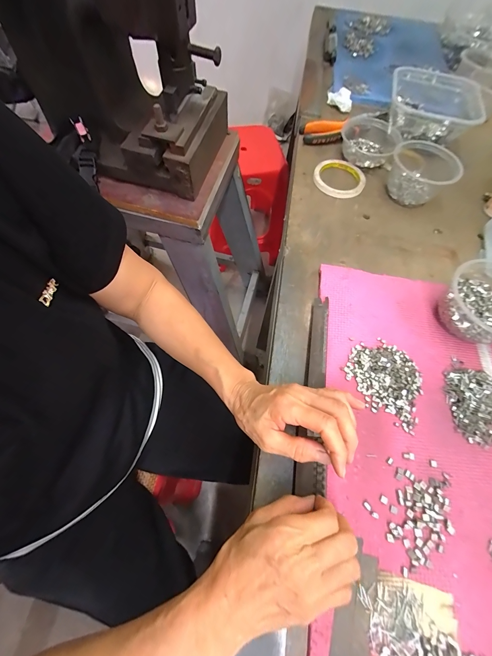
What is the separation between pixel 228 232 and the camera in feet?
2.792

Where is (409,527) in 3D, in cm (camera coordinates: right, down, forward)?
(16.6, 20.3, 26.2)

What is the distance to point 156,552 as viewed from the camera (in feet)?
1.442

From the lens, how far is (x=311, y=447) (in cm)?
24.3

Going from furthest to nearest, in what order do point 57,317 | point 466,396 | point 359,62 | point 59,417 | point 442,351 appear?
point 359,62 → point 442,351 → point 466,396 → point 59,417 → point 57,317

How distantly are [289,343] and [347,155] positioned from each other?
422mm

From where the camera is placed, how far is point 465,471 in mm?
289

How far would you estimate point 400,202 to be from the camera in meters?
0.479

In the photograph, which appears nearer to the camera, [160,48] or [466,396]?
[466,396]

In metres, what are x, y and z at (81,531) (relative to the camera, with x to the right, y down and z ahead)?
(-0.258, 0.318, 0.403)

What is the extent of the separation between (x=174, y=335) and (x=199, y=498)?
2.549 ft

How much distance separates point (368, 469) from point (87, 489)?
0.361 meters

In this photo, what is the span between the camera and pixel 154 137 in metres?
0.428

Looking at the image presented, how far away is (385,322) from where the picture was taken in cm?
36.4

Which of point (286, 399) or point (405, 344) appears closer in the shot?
point (286, 399)

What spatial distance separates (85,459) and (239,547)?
0.716ft

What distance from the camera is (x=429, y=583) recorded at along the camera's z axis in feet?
0.809

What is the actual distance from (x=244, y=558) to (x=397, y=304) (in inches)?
13.93

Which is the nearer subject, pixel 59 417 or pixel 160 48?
pixel 59 417

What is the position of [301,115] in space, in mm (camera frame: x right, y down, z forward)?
(123, -469, 567)

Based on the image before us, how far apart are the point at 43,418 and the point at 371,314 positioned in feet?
1.289

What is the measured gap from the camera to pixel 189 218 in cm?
48.6

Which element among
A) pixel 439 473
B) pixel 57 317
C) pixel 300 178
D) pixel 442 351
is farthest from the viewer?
pixel 300 178
